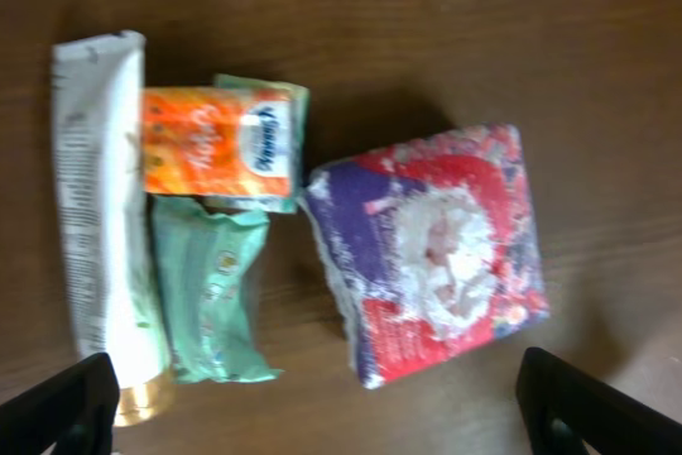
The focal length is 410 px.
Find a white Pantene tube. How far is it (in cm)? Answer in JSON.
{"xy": [119, 329], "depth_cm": 21.8}
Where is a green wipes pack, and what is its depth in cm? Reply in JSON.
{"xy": [209, 244], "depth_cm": 21.7}
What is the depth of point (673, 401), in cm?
35.3
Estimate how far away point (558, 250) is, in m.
0.308
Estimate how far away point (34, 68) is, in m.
0.236
